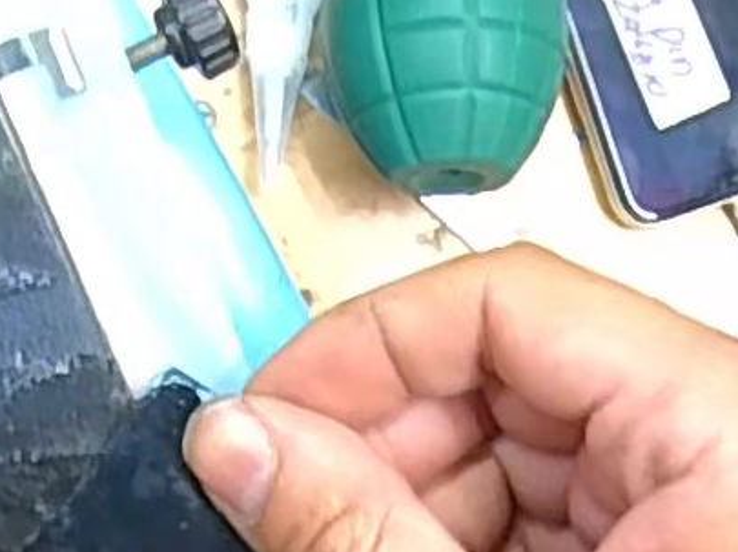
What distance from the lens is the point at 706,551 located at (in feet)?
0.487

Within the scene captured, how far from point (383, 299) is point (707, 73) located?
19.2cm

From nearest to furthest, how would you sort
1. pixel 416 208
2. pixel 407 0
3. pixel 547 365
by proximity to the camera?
pixel 547 365, pixel 407 0, pixel 416 208

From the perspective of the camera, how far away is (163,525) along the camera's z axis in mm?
187

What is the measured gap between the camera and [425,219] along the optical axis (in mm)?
337

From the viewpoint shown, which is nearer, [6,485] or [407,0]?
[6,485]

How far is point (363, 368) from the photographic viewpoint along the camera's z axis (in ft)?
0.592

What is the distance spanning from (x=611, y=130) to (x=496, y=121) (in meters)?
0.065

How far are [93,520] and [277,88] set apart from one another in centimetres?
16.0

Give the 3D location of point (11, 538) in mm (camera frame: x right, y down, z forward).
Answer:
(-55, 40, 184)

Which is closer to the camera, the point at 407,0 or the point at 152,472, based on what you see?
the point at 152,472

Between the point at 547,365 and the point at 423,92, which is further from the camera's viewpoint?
the point at 423,92

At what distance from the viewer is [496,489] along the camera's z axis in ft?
0.660

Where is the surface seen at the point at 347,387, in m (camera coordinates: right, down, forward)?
(-0.003, 0.017, 0.181)

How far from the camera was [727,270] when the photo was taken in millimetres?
352

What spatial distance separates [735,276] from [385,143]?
0.416ft

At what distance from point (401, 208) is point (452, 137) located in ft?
0.192

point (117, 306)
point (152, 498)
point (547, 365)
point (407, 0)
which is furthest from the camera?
point (407, 0)

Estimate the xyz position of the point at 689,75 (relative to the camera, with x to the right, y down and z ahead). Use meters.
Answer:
(0.089, -0.056, 0.336)

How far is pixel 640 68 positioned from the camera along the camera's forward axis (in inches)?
13.14

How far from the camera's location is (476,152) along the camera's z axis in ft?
0.925

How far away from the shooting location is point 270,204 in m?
0.327

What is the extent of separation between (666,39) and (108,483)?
0.707ft
